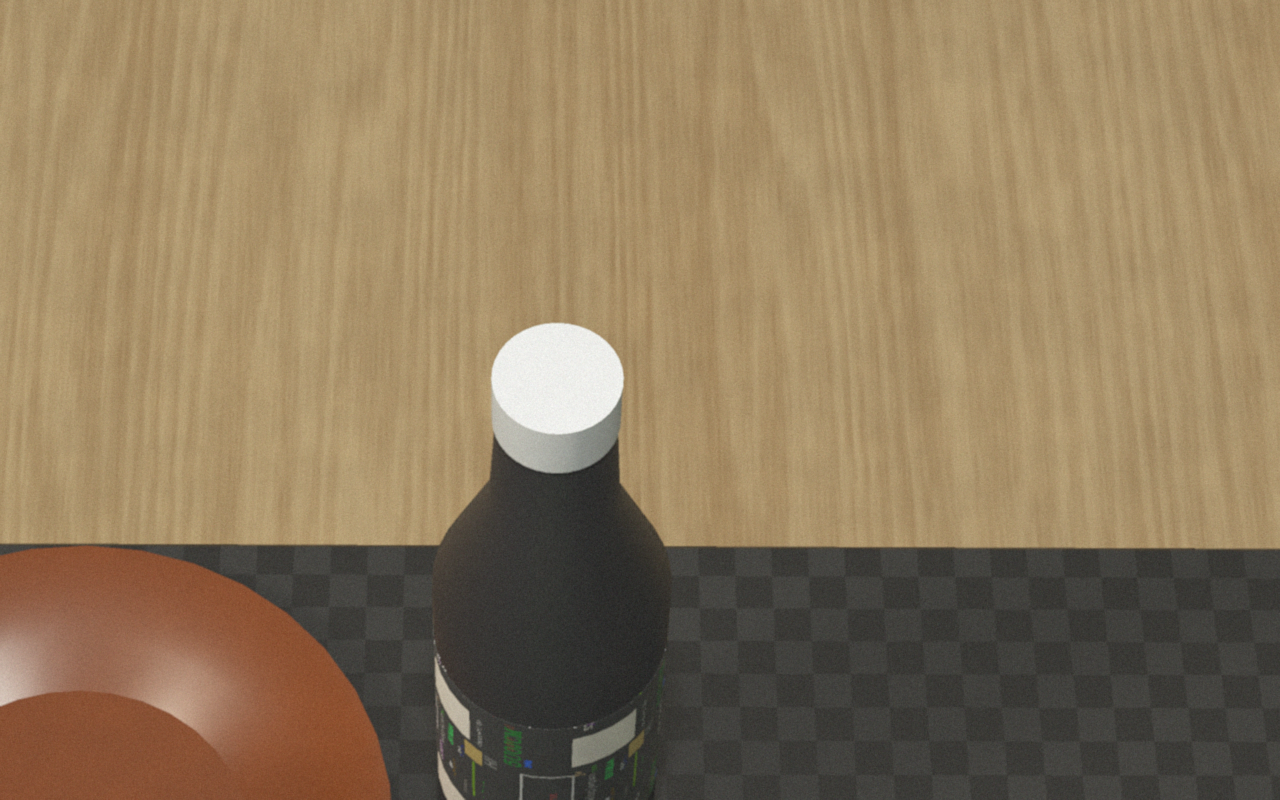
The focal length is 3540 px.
Judging from the image, how far is the bottle at x=551, y=594 from the point at x=246, y=784?
Answer: 7.2 inches
Could you tell me how far apart the point at x=88, y=613 and the point at x=103, y=559 really are?
Answer: 0.6 inches
Need depth of the point at x=246, y=784 from the camera.
Answer: 39.2 inches
How far does the camera sit from the point at x=334, y=723?
Answer: 39.2 inches
Depth comparison between the bottle at x=551, y=594 and the point at x=702, y=171: which is farther?
Answer: The point at x=702, y=171
Is the separation between the point at x=1070, y=4 and the camera under 63 inches?
Answer: No
Give me the range from the camera to the point at x=103, y=559.
Answer: 40.1 inches
What distance is the point at x=88, y=613 from the camera at?
Answer: 40.0 inches
